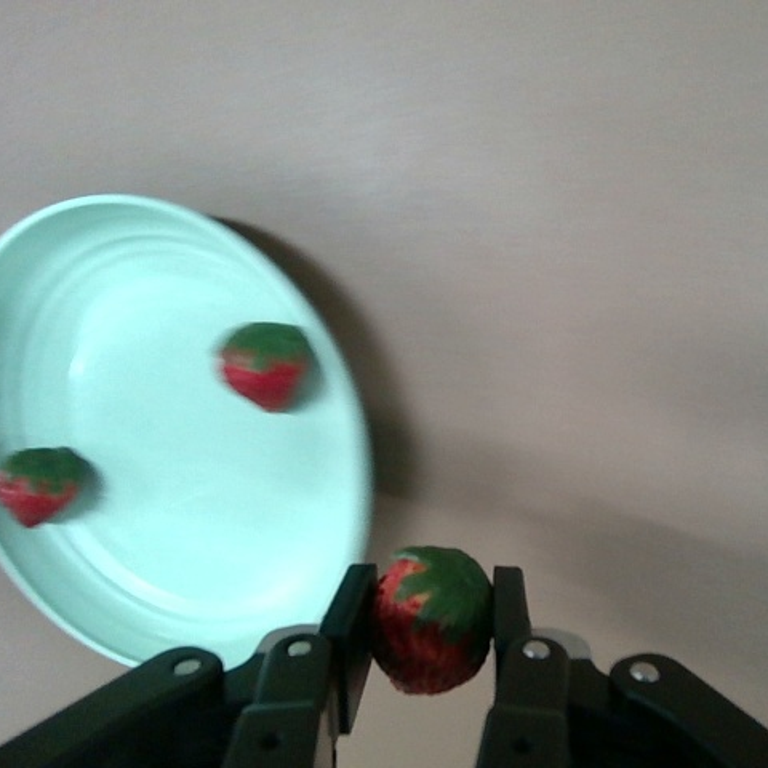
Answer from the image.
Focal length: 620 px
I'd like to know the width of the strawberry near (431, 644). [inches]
The width across the strawberry near (431, 644) works out to 1.1in.
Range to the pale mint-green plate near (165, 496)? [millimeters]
The distance from the camera to the pale mint-green plate near (165, 496) is 273mm.
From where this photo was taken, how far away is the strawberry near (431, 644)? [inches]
The depth of the strawberry near (431, 644) is 5.1in.
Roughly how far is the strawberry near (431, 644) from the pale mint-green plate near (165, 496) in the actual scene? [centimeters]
Measured in 3D, the distance from the strawberry near (431, 644) to the pale mint-green plate near (165, 496) is 19.1cm.
